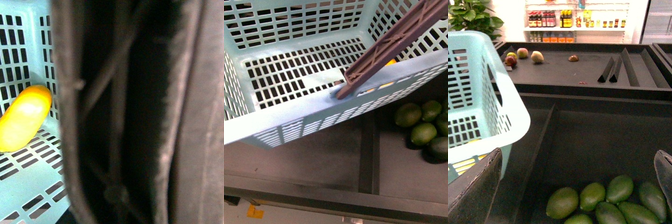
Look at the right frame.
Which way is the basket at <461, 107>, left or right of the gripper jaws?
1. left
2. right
1
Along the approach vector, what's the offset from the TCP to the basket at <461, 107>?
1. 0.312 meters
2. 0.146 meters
1
